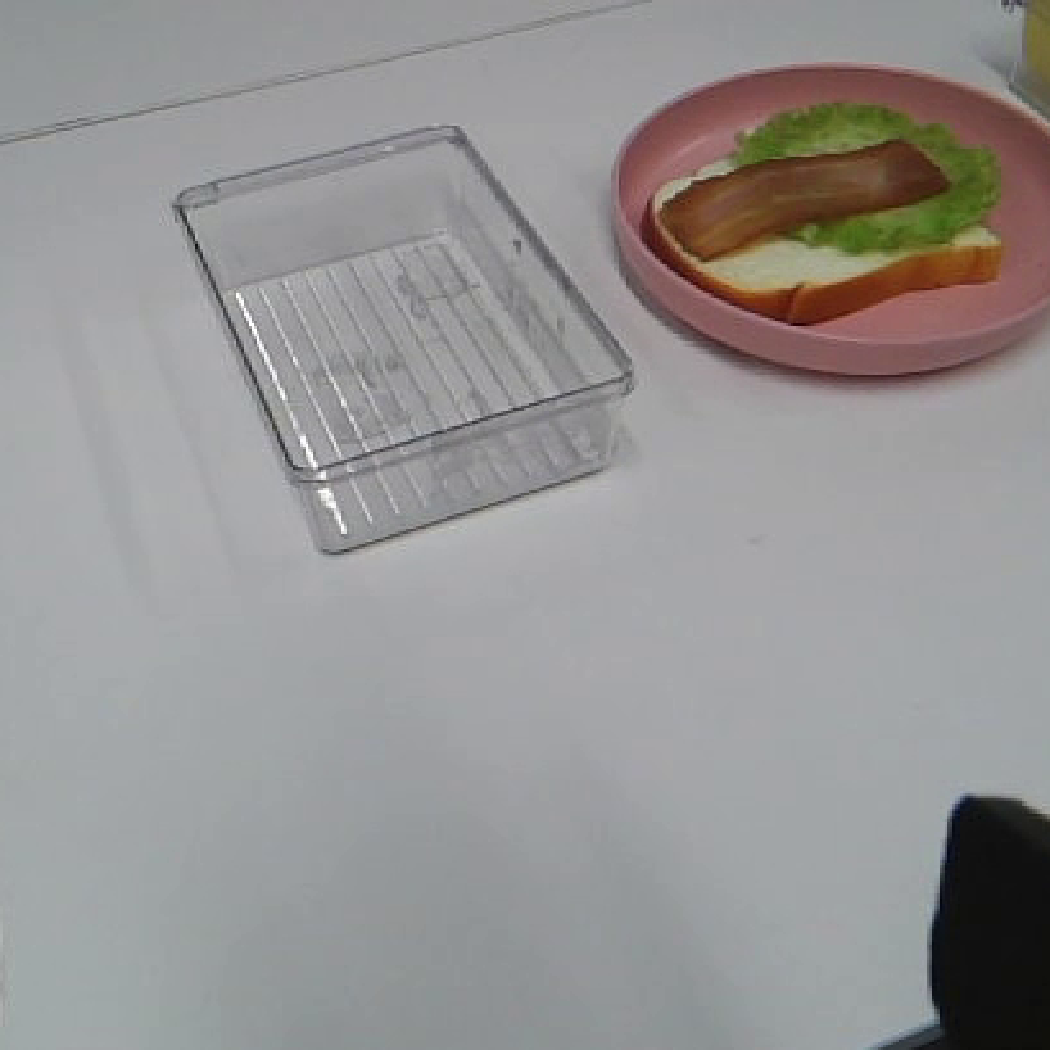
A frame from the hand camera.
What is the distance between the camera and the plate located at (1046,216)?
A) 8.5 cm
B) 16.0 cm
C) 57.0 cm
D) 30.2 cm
C
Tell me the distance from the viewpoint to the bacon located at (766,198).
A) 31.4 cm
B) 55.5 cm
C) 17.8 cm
B
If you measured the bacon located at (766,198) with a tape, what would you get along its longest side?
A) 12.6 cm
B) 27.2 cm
A
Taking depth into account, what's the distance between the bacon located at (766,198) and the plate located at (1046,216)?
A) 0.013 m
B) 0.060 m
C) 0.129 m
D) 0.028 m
C
